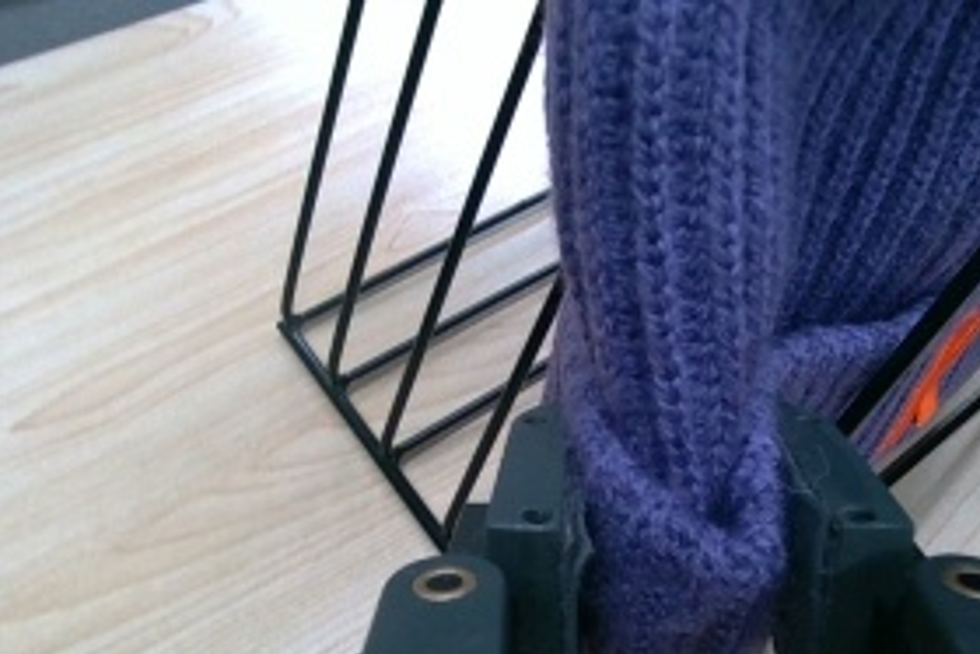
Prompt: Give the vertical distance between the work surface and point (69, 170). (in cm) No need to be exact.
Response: 0

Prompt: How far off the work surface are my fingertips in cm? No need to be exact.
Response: 10

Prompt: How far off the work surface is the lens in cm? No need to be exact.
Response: 20

